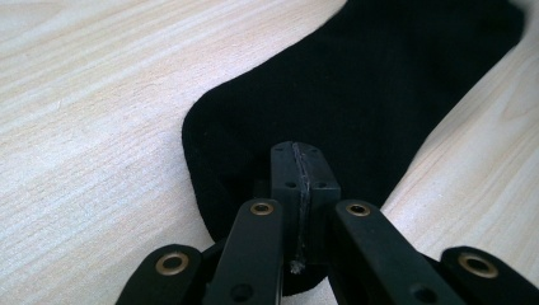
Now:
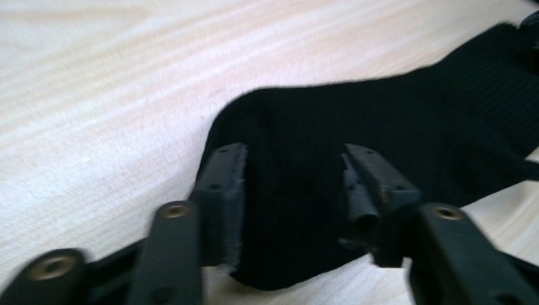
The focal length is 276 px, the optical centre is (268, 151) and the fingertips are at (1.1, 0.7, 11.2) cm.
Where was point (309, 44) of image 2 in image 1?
[250, 26]
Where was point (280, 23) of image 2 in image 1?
[215, 7]
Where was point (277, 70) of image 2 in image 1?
[213, 58]
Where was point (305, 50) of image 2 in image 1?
[245, 33]
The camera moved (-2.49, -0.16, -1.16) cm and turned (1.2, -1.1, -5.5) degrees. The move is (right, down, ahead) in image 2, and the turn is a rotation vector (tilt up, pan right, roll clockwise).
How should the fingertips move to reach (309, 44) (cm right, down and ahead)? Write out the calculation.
Same point in image 1: (250, 26)
Lens distortion: small
With the camera's turn undone = (250, 26) rotated by (-1.2, 1.1, 5.5) degrees = (267, 32)
Parallax in x = 267 - 309 = -42 px
Pixels from centre = 267 - 268 = -1 px
Depth = (focal length · move right - pixels from centre · move ahead) / parallax = (276 · (-2.49) - (-1) · (-1.16)) / (-42) = (-687.24 - 1.16) / (-42) = -688.4 / (-42) = 16.4 cm
Right of the camera = (x - centre x) · depth / focal length = (309 - 268) · 16.4 / 276 = 2.4 cm
Down from the camera = (y - centre y) · depth / focal length = (44 - 151) · 16.4 / 276 = -6.4 cm
Offset = (right, down, depth) - fingertips = (2.4, -6.4, 16.4) - (1.1, 0.7, 11.2) = (1.3, -7.1, 5.2) cm
Between the fingers? no
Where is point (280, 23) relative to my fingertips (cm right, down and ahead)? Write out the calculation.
Same point in image 1: (215, 7)
Lens distortion: small
With the camera's turn undone = (215, 7) rotated by (-1.2, 1.1, 5.5) degrees = (235, 11)
Parallax in x = 235 - 280 = -45 px
Pixels from centre = 235 - 268 = -33 px
Depth = (focal length · move right - pixels from centre · move ahead) / parallax = (276 · (-2.49) - (-33) · (-1.16)) / (-45) = (-687.24 - 38.28) / (-45) = -725.52 / (-45) = 16.1 cm
Right of the camera = (x - centre x) · depth / focal length = (280 - 268) · 16.1 / 276 = 0.7 cm
Down from the camera = (y - centre y) · depth / focal length = (23 - 151) · 16.1 / 276 = -7.5 cm
Offset = (right, down, depth) - fingertips = (0.7, -7.5, 16.1) - (1.1, 0.7, 11.2) = (-0.4, -8.2, 4.9) cm
Between the fingers? no
